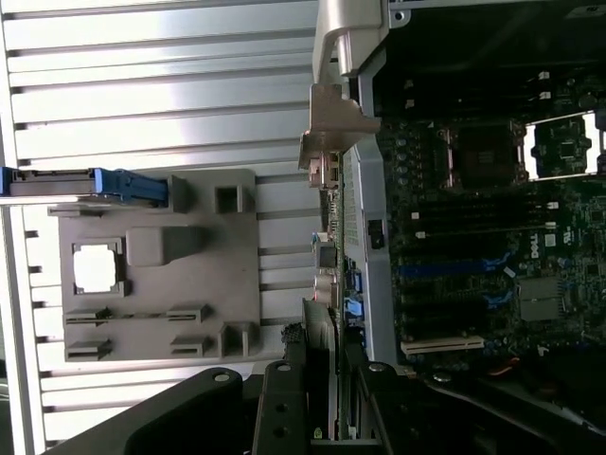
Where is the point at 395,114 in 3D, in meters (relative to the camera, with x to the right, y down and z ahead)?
(0.099, -0.125, 0.394)

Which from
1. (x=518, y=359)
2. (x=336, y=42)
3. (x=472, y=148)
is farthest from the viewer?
(x=472, y=148)

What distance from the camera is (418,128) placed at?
0.40m

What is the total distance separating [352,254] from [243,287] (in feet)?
0.52

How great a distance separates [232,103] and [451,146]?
24.2 centimetres

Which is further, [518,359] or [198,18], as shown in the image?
[198,18]

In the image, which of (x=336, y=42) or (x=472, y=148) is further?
(x=472, y=148)

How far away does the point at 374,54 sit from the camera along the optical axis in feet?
0.84

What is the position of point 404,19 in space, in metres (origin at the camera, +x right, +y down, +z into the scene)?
(0.069, -0.143, 0.248)

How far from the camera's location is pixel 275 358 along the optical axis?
0.42 meters

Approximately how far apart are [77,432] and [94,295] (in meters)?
0.17

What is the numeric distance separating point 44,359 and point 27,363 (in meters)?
0.02

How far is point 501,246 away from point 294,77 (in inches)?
11.50

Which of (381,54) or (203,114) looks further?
(203,114)

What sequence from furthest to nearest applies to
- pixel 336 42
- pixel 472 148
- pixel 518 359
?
pixel 472 148
pixel 518 359
pixel 336 42

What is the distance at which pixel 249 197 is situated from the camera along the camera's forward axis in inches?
16.19

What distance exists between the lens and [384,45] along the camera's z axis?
26.1 cm

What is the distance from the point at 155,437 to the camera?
8.1 centimetres

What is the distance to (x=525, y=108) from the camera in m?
0.40

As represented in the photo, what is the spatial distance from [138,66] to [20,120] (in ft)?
0.48

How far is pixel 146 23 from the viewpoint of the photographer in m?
0.41

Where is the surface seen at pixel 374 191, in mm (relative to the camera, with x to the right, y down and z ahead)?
(48, -27, 248)

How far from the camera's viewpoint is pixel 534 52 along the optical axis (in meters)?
0.36
